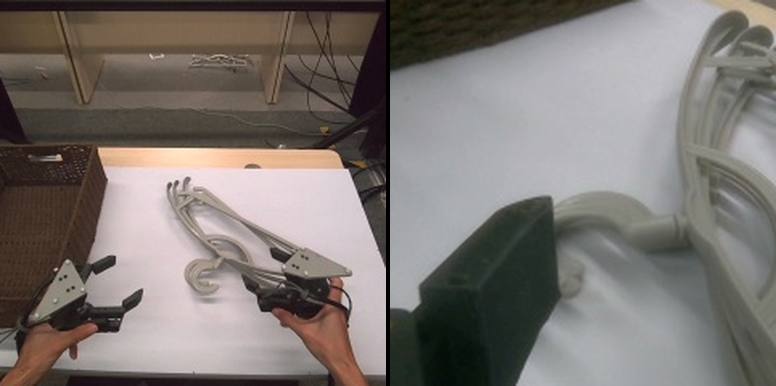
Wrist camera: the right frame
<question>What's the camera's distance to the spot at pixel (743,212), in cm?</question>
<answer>Roughly 25.4 cm.</answer>
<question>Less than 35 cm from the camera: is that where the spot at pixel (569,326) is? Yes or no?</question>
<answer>Yes.</answer>
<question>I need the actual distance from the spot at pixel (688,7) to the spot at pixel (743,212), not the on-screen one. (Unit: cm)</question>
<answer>Roughly 30.8 cm.</answer>
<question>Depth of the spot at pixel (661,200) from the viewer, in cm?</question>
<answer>Roughly 26.7 cm.</answer>
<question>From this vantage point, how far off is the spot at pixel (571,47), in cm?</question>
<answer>Roughly 41.4 cm.</answer>
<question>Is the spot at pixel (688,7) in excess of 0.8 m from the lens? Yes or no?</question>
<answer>No.</answer>
